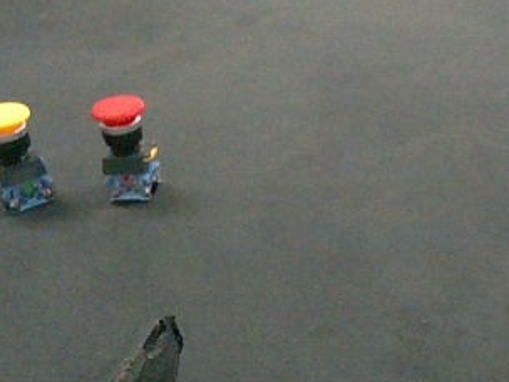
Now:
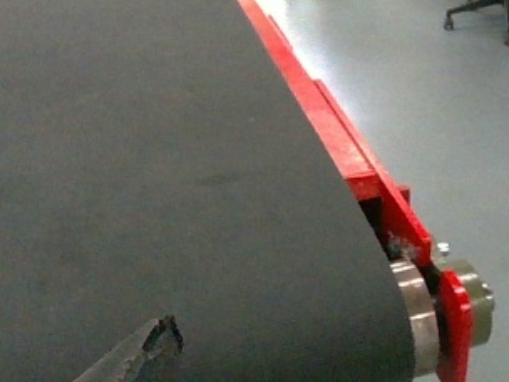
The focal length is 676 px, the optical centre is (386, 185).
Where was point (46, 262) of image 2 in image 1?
out of view
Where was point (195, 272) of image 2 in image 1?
out of view
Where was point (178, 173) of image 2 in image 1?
out of view
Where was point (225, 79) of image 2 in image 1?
out of view
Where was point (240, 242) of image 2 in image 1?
out of view
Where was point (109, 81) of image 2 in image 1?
[438, 122]
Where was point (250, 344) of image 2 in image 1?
out of view
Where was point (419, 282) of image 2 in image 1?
out of view
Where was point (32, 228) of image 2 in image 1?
[378, 331]
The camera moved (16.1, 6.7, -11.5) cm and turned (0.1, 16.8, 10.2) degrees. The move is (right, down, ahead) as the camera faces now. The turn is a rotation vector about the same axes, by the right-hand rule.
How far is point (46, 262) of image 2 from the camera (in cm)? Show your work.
In image 1: out of view, so can't triangulate
Depth ≈ 47.2 cm
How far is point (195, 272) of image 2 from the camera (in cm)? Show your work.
In image 1: out of view, so can't triangulate
Depth ≈ 46.4 cm
